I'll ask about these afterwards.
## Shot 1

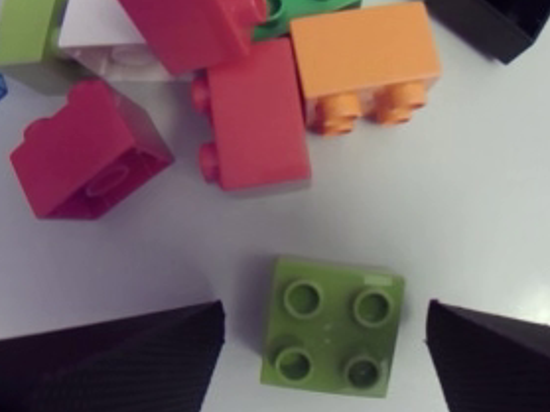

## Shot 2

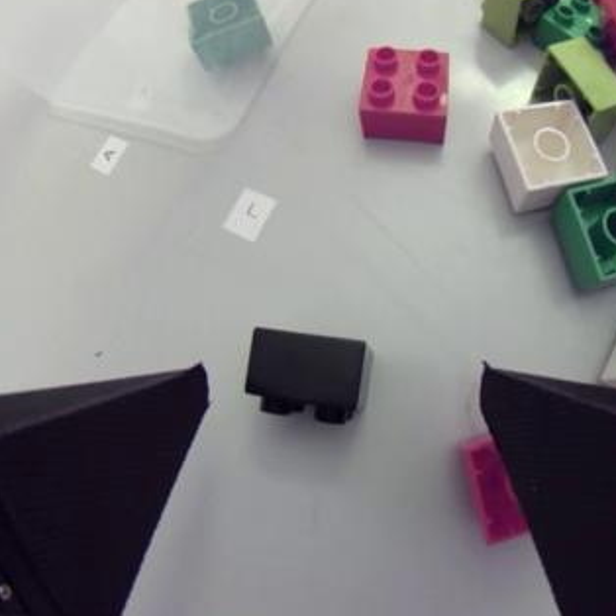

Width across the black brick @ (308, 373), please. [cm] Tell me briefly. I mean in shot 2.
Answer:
About 2.1 cm, judging by the image.
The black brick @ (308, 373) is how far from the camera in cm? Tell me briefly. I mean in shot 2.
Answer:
I'd say 11.6 cm.
